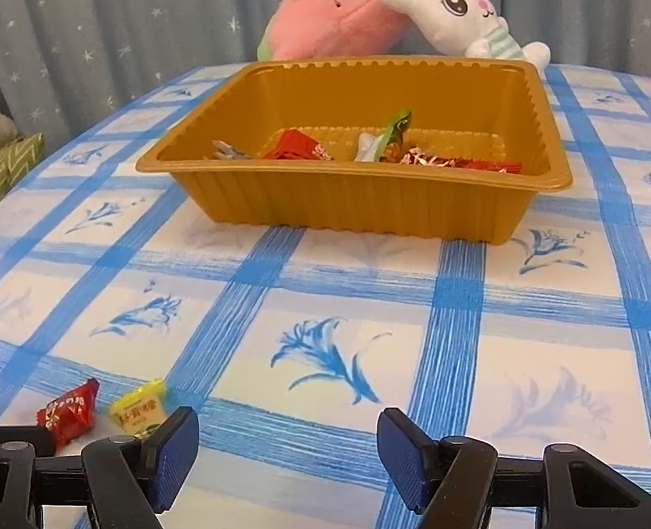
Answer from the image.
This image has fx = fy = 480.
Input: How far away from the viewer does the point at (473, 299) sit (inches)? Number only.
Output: 10.1
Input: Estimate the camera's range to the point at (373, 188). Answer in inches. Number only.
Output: 11.0
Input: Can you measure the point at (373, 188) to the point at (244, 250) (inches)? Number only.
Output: 3.8
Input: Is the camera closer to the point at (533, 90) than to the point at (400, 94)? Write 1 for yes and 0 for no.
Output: 1
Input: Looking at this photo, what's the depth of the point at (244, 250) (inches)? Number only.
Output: 12.5
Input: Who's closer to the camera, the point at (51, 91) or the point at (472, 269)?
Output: point at (472, 269)
